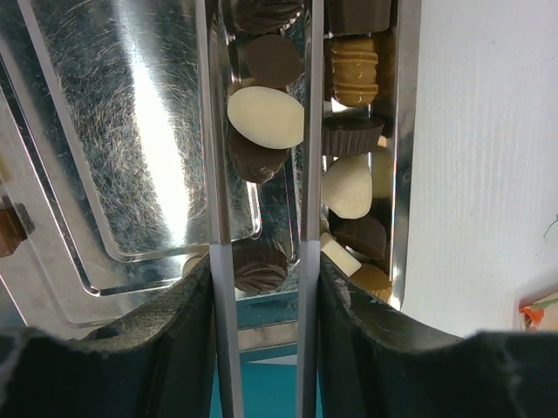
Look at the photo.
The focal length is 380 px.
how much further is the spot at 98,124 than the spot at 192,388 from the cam I'd say 4.0 in.
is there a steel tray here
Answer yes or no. yes
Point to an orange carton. There isn't an orange carton in this view.
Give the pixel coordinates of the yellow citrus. This photo doesn't show any yellow citrus.
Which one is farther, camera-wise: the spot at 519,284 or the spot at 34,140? The spot at 519,284 lies farther out.
